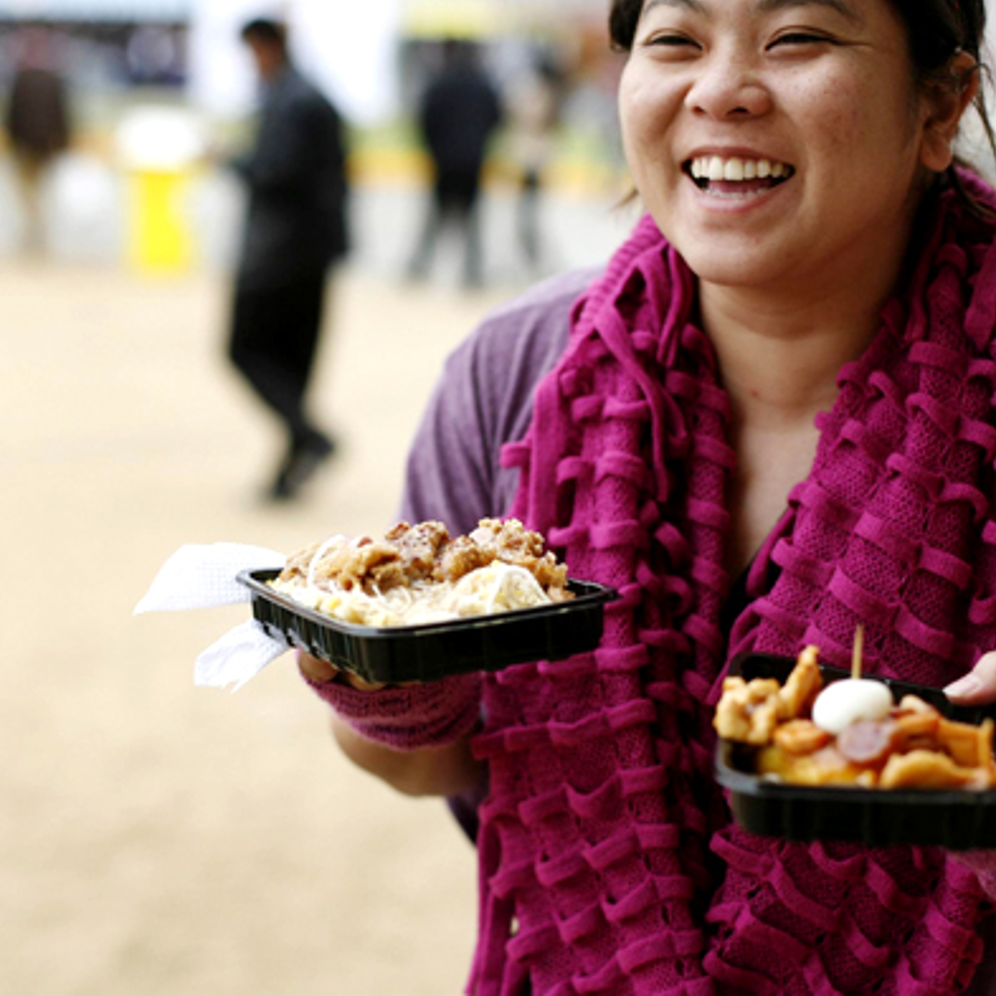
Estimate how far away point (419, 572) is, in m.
1.59
